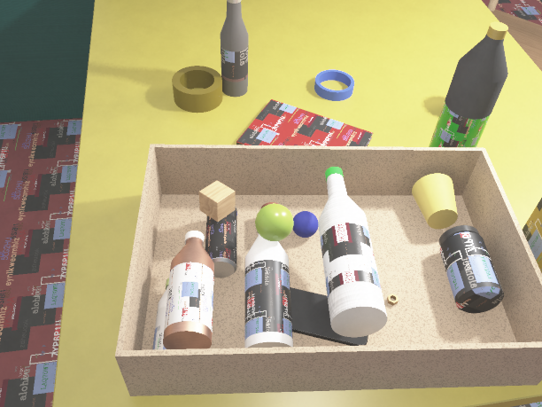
[request] depth of the can at pixel (222, 244)
No need to be exact.
[reply] ~87 cm
[request] depth of the ball at pixel (305, 224)
No need to be exact.
[reply] ~92 cm
[request] depth of the spot at (399, 305)
No need to be exact.
[reply] ~86 cm
[request] depth of the cube at pixel (217, 200)
No need to be exact.
[reply] ~87 cm
[request] depth of the spot at (5, 96)
No need to be exact.
[reply] ~201 cm
[request] depth of the spot at (515, 403)
No need to be exact.
[reply] ~78 cm
[request] Which of these is closer to the viewer: the spot at (327, 115) or the spot at (155, 379)?
[reply] the spot at (155, 379)
